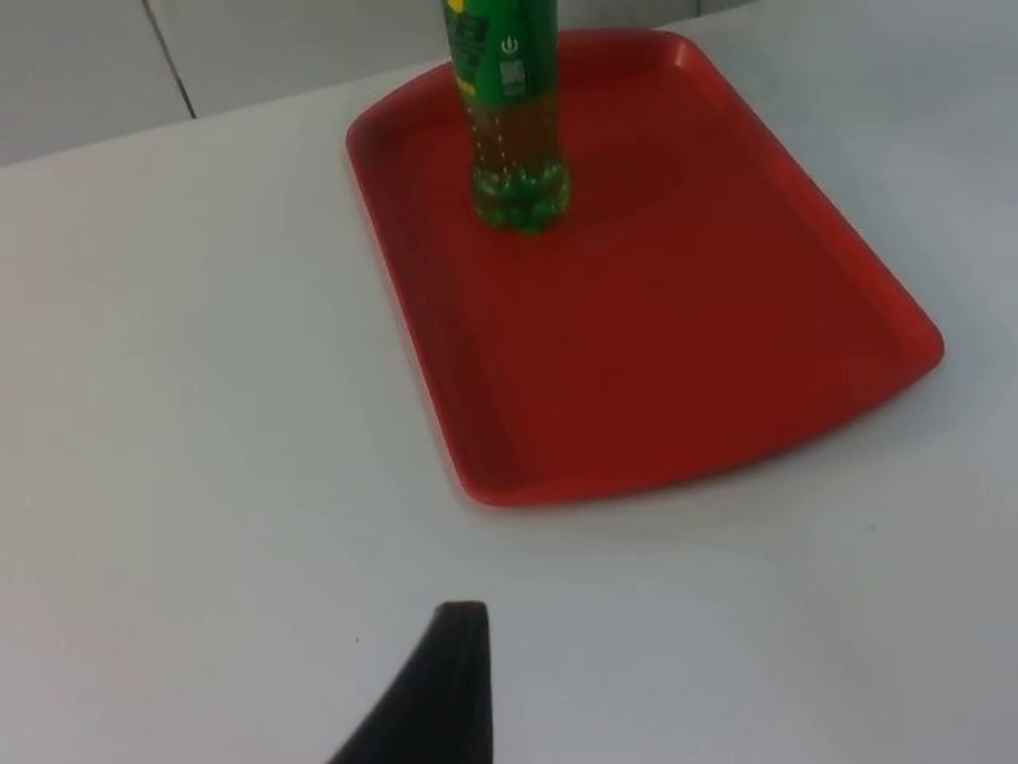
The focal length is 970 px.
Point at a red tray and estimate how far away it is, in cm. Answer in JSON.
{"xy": [705, 319], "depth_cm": 53.8}
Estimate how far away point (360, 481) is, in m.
0.49
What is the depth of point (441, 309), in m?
0.56
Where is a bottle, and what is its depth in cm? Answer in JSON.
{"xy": [503, 40], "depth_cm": 49.0}
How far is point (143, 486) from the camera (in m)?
0.50
